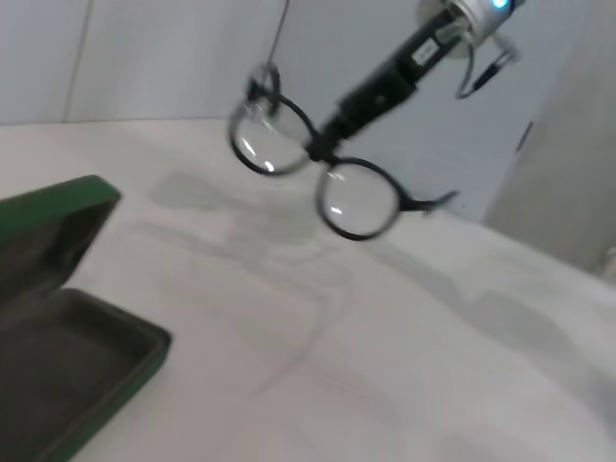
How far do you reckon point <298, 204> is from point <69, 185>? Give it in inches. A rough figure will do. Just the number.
15
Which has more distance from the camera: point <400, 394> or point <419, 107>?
point <419, 107>
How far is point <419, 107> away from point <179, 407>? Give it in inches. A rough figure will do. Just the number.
25
